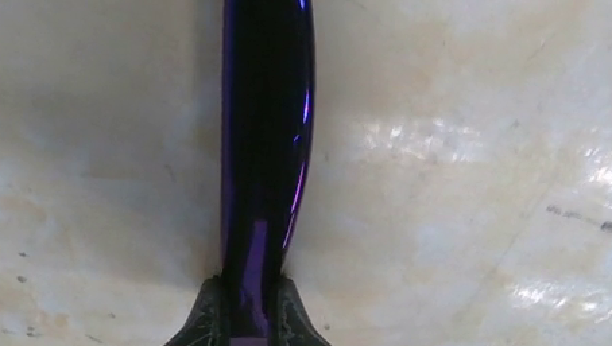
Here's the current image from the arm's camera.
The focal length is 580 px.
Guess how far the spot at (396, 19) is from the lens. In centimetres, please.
Approx. 10.4 centimetres
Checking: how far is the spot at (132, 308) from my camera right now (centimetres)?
Approx. 15.4 centimetres
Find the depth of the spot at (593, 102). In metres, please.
Approx. 0.115 metres
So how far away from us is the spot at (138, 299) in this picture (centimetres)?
Approx. 15.2 centimetres
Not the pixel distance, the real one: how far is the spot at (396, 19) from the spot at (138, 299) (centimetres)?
Approx. 9.8 centimetres
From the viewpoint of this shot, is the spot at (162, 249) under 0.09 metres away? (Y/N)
N
